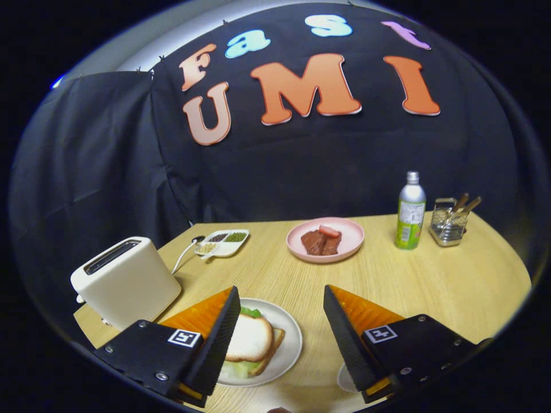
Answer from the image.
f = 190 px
Prompt: How far do you reckon the sandwich @ (251,341) is from the point at (342,332)?
Response: About 183 mm

Prompt: I want to know how far the point at (367,171) is from the point at (130,176).
Response: About 1166 mm

Prompt: Pick the nearer of the point at (139,287) and the sandwich @ (251,341).
Response: The sandwich @ (251,341)

Prompt: Looking at this photo, what's the depth of the point at (424,235)?
Response: About 357 mm

Prompt: If you stretched a string from the point at (424,235) straight to the point at (139,287), how long would it be?
Response: About 639 mm

Prompt: Say the depth of the point at (162,126).
Response: About 903 mm

Prompt: Who is nearer to the camera, the point at (130,176) or the point at (367,171)?
Response: The point at (367,171)

Prompt: How far back from the lens is the point at (197,339)?
Response: About 59 mm

